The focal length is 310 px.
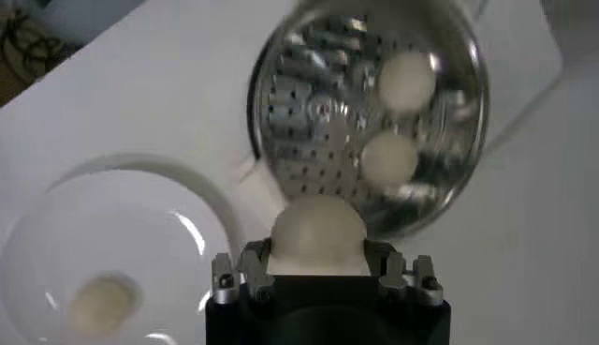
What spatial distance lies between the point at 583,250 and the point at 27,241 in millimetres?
885

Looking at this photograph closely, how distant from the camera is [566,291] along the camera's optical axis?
526mm

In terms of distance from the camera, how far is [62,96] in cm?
42.6

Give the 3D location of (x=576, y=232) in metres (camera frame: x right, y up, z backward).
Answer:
(0.471, -0.102, -0.524)

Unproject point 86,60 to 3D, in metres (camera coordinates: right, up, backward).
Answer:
(-0.305, 0.159, -0.428)

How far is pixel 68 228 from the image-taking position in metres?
0.451

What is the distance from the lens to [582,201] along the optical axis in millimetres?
525

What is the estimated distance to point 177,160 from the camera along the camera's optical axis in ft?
1.584

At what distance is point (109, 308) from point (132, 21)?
1.435 ft

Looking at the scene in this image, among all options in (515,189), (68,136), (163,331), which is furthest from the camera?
(515,189)

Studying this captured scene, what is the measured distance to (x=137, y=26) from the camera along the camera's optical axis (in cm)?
44.0

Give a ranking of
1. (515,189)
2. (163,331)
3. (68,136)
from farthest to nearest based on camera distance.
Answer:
1. (515,189)
2. (163,331)
3. (68,136)

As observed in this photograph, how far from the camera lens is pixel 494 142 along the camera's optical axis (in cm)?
67.0

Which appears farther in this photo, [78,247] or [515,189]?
[515,189]

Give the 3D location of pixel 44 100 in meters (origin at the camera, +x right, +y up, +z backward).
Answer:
(-0.358, 0.101, -0.420)

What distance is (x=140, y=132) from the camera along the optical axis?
1.514ft

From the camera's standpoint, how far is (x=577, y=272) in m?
0.526

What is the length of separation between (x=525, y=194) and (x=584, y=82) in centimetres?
39.9

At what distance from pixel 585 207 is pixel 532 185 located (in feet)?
0.274

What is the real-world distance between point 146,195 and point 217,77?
21.4 cm

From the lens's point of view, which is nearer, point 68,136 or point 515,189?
point 68,136

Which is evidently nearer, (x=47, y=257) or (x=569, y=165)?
(x=47, y=257)

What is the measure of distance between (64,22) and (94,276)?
85.6 centimetres
